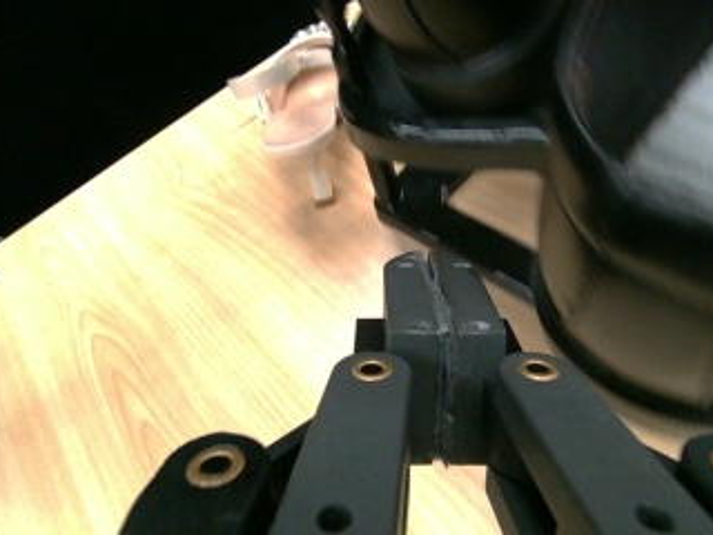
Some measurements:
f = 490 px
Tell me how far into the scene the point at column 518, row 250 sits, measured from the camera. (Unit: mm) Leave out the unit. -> 277
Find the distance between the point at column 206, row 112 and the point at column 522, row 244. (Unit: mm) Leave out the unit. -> 340
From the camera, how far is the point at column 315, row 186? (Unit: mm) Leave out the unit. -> 346
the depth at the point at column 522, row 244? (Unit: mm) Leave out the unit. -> 278
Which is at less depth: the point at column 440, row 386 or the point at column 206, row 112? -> point at column 440, row 386
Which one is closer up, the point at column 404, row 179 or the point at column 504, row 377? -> point at column 504, row 377
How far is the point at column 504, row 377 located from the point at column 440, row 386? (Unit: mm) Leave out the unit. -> 14
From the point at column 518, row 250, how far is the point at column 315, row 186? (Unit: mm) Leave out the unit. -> 149
